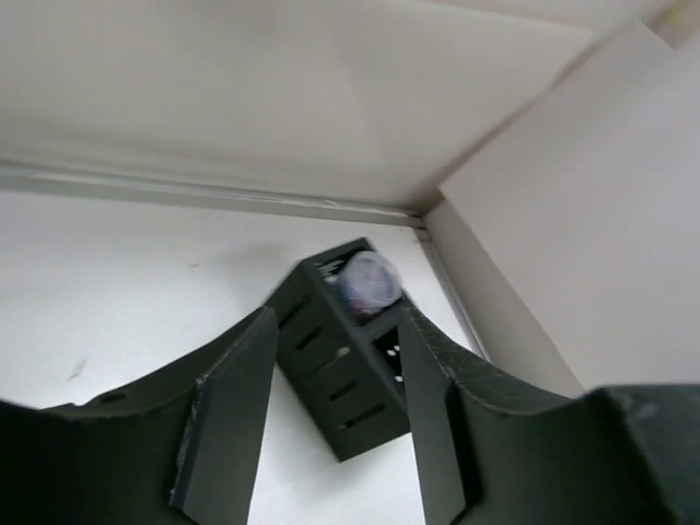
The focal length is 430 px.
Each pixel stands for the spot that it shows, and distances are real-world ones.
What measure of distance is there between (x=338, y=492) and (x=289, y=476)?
0.059m

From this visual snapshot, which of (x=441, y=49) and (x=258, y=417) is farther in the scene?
(x=441, y=49)

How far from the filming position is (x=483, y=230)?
0.730m

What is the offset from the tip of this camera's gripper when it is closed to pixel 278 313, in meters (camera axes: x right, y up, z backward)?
(-0.073, -0.031, -0.305)

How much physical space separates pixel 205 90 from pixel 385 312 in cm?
29.8

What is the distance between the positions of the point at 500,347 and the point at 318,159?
1.443 ft

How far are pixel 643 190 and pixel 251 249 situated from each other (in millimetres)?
536

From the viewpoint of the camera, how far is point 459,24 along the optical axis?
48.3 cm

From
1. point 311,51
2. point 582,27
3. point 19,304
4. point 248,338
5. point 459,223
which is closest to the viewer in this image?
point 248,338

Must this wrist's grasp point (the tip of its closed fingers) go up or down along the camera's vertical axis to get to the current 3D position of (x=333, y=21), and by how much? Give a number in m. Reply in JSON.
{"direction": "up", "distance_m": 0.264}

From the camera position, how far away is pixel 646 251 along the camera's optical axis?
57.4cm

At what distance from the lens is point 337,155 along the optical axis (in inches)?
24.66

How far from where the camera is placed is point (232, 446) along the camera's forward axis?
96 millimetres

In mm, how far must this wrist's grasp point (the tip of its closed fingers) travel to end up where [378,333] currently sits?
273

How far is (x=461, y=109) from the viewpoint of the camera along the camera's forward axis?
0.625 m

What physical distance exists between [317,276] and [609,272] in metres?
0.442

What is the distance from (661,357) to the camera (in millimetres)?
562

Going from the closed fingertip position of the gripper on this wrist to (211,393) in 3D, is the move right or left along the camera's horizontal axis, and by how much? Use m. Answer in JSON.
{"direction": "left", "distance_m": 0.022}

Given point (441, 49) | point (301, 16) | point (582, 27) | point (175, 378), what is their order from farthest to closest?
point (582, 27)
point (441, 49)
point (301, 16)
point (175, 378)

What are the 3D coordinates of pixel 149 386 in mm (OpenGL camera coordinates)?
(-38, -22, -80)

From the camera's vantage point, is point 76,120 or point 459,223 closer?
point 76,120

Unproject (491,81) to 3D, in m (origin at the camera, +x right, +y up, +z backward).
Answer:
(0.192, 0.260, -0.591)

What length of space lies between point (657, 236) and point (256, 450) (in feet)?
2.075

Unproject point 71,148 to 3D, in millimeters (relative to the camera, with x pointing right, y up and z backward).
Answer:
(-304, 130, -457)

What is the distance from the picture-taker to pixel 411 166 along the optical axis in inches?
28.29

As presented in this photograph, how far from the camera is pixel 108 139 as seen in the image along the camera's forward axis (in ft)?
1.518

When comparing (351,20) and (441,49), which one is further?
(441,49)
